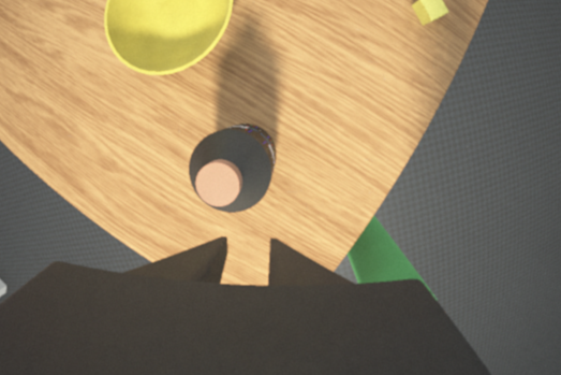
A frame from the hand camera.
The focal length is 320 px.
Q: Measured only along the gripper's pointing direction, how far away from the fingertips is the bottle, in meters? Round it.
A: 0.09 meters.
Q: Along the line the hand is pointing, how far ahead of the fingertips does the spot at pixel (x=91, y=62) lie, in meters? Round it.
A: 0.24 meters forward.
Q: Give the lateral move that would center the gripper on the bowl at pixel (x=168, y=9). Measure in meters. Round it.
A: 0.11 meters to the left or so.
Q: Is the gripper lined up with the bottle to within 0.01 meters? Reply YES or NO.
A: NO
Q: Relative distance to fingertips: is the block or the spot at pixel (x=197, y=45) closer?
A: The spot at pixel (x=197, y=45) is nearer.
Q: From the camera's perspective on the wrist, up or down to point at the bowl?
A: It's up.
